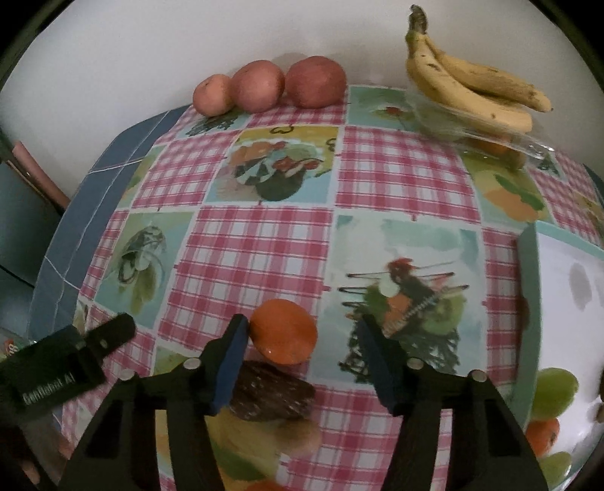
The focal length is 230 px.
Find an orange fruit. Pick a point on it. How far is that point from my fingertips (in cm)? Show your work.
Where the fingertips would meet: pixel (302, 323), depth ~ 12.9 cm
Orange fruit: pixel (282, 329), depth ~ 11.2 cm
Ahead = object depth - fingertip depth = 11.2 - 12.9 = -1.7 cm
Right of the fingertips ~ -1.0 cm
Down from the fingertips ~ -0.1 cm
Total distance = sqrt(ahead**2 + right**2 + down**2) = sqrt((-1.7)**2 + (-1.0)**2 + (-0.1)**2) = 2.0 cm
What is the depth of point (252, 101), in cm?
24.1
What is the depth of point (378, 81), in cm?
26.1
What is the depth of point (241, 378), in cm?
10.7
